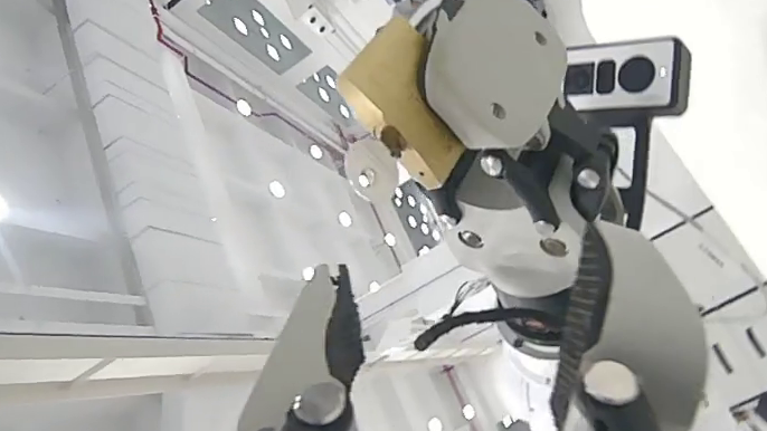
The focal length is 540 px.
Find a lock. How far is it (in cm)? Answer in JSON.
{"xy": [391, 96], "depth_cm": 16.0}
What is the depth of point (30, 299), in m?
2.916
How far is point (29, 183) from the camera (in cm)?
324.3
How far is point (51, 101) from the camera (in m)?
3.643
